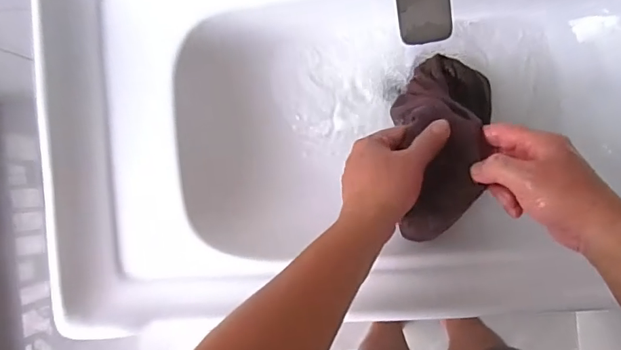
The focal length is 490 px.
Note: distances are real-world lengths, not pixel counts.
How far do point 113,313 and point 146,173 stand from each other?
15.6cm

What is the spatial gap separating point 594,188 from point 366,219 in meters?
0.183

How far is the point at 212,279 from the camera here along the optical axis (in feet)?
1.798

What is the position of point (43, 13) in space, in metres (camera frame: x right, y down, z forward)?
(-0.290, -0.175, 0.535)

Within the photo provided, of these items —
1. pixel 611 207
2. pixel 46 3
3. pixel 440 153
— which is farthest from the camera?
pixel 46 3

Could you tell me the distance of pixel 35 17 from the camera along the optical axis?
21.03 inches

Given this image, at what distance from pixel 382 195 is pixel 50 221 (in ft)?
1.179

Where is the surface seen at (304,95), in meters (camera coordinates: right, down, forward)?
(-0.008, -0.103, 0.645)

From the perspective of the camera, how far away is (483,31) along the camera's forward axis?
23.95 inches

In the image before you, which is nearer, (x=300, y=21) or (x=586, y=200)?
(x=586, y=200)

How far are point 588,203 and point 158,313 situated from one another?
432 millimetres

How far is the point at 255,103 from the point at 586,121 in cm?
38.7

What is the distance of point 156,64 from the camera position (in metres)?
0.573

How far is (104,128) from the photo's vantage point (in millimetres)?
565

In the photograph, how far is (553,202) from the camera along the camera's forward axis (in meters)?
0.406

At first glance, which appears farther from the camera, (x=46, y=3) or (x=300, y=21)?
(x=300, y=21)

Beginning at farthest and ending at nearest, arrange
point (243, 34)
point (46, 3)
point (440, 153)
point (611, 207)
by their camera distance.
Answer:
point (243, 34), point (46, 3), point (440, 153), point (611, 207)

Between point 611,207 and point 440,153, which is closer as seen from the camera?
point 611,207

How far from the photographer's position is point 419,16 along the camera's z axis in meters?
0.414

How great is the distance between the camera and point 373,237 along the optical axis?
16.86 inches

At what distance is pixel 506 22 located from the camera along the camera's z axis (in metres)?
0.597

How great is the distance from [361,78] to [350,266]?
305 millimetres

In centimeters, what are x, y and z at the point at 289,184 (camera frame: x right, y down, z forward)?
(-2.8, 1.3, 64.6)
